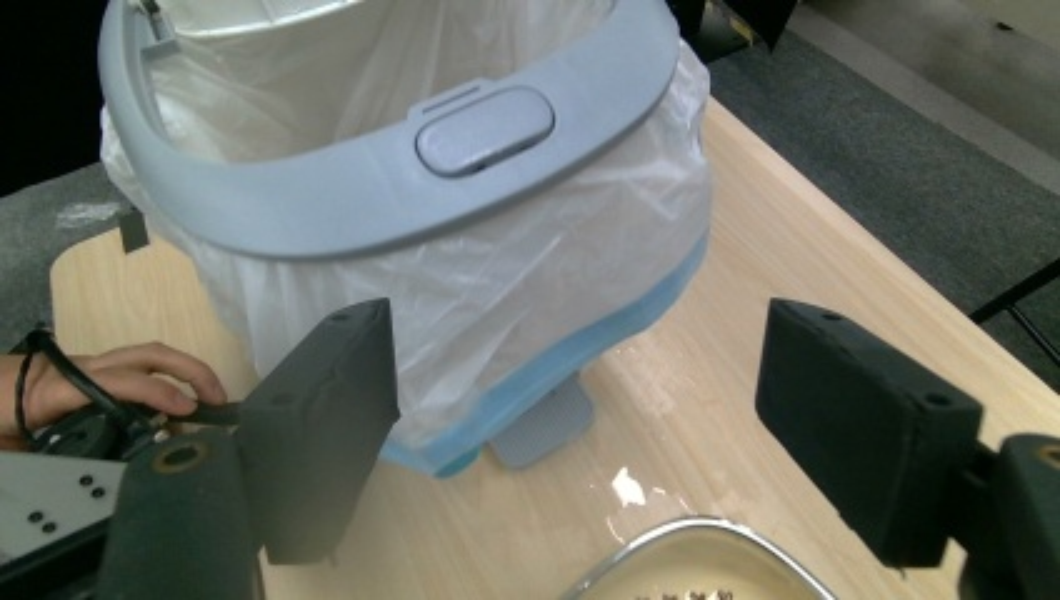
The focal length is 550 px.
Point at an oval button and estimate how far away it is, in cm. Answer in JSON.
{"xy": [501, 123], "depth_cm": 15.6}
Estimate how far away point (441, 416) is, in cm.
18.9
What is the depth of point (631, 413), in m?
0.364
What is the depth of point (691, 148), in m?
0.186
